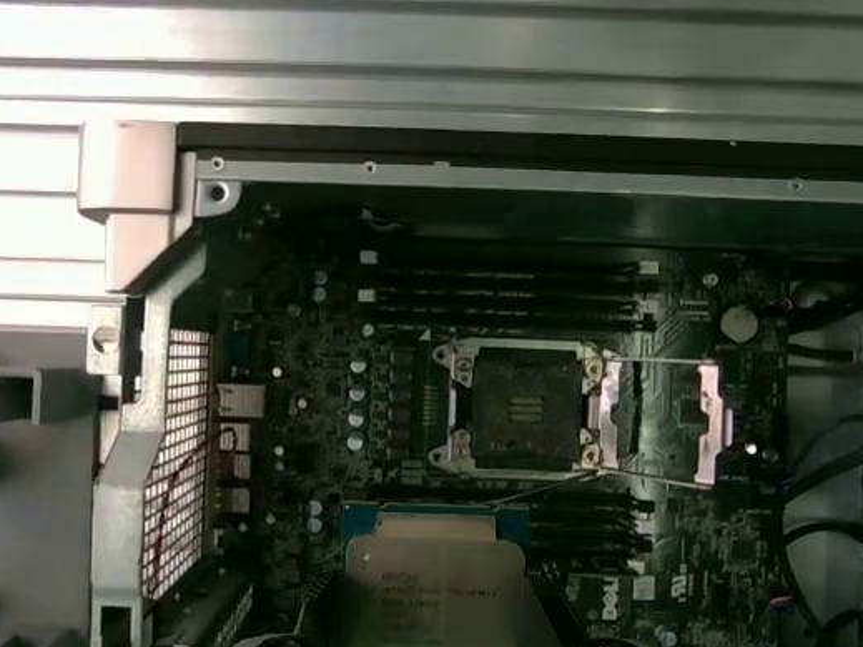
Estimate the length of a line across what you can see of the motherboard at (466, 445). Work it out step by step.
Real size ≈ 30.0 cm
Endpoints: (219, 428), (778, 467)
Size in the image = √((778 − 219)² + (467 − 428)²) = 560 px
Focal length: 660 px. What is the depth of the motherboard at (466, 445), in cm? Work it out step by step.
Distance from the camera = focal length × real size / size in the image = 660 × 30.0 / 560 = 35.4 cm
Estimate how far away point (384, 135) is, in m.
0.21
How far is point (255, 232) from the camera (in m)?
0.29
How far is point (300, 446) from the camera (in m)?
0.36
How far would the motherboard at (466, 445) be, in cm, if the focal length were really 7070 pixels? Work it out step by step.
Distance from the camera = focal length × real size / size in the image = 7070 × 30.0 / 560 = 378.8 cm
